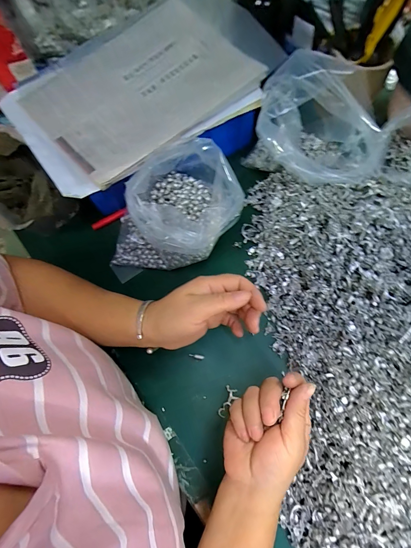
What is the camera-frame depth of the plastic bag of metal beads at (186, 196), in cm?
36.7
